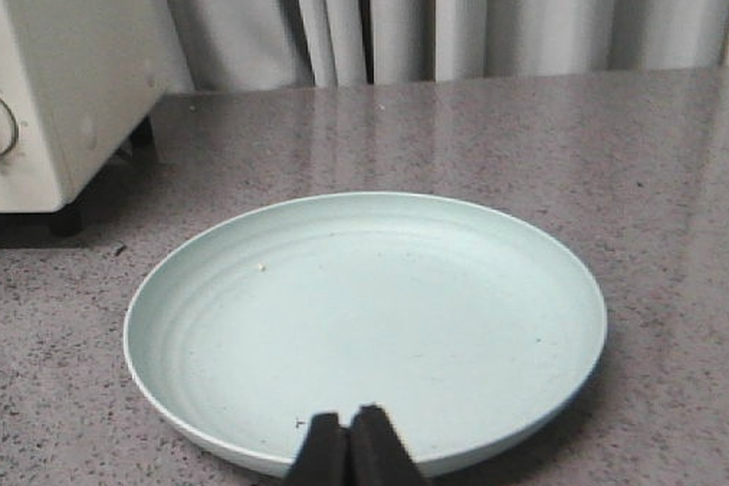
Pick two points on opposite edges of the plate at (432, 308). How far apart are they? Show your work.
Real span ≈ 18.9 cm
Edge pixels: (124, 334), (604, 334)
Span in pixels = 604 - 124 = 480 px
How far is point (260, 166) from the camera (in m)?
0.497
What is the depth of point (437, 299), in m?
0.334
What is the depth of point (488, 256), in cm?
35.4
